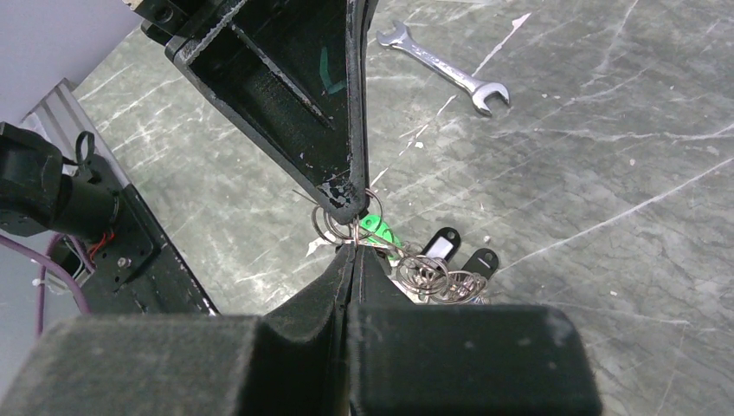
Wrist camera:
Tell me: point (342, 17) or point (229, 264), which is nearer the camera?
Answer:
point (342, 17)
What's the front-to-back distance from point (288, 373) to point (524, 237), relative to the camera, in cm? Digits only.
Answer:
26.3
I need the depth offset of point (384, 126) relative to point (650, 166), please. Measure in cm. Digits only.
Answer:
8.8
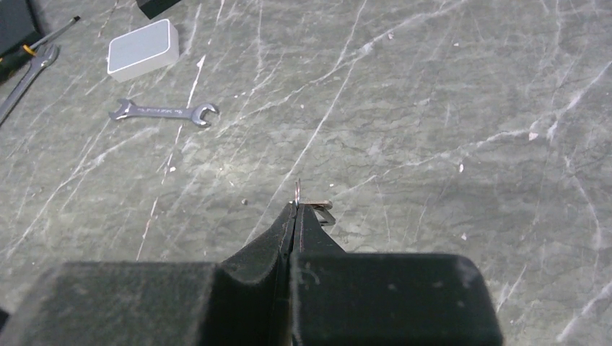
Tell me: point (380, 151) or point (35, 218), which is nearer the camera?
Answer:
point (380, 151)
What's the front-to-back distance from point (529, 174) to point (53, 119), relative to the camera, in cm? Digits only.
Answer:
18.6
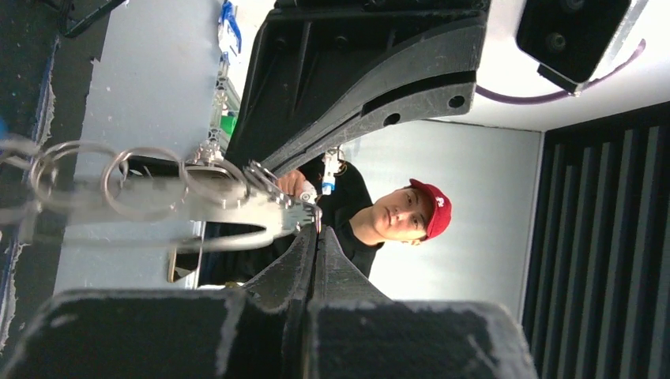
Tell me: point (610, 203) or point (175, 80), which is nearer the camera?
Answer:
point (175, 80)
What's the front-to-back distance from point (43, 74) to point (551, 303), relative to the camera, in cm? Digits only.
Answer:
210.2
